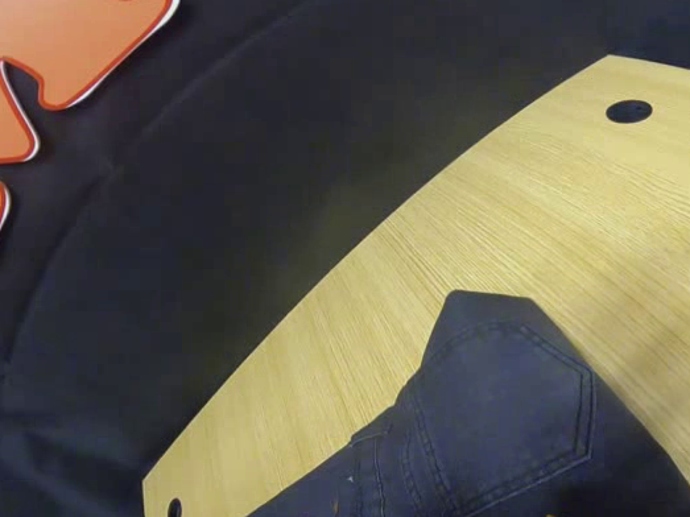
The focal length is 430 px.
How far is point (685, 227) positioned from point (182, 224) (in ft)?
1.521

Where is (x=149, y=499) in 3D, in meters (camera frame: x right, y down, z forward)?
(-0.381, 0.453, 0.588)

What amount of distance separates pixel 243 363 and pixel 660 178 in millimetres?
566

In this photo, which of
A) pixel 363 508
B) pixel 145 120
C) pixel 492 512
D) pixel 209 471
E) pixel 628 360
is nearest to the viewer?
pixel 492 512

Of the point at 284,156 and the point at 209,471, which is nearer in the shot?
the point at 284,156

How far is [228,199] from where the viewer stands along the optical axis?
43.5cm

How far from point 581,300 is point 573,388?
11.6cm

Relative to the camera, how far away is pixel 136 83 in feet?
1.062

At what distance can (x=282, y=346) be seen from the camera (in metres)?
0.526

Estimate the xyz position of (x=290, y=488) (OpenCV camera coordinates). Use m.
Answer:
(-0.062, 0.249, 0.354)

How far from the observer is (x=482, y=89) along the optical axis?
1.514 feet

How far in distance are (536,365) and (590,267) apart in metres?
0.136

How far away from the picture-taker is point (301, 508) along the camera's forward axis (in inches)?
12.50

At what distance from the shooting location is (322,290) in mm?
536

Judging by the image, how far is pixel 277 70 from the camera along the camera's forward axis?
37.2 centimetres

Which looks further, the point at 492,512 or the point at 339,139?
the point at 339,139

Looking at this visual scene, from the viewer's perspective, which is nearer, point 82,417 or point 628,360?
point 628,360

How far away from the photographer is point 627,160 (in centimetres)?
33.3

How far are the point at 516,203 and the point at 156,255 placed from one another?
381 mm

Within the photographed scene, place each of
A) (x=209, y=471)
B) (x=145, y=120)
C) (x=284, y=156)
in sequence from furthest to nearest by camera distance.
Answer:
(x=209, y=471) > (x=284, y=156) > (x=145, y=120)

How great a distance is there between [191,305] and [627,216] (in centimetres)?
47.1

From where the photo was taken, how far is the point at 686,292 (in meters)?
0.219

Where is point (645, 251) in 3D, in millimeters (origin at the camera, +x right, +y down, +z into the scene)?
(223, -19, 262)
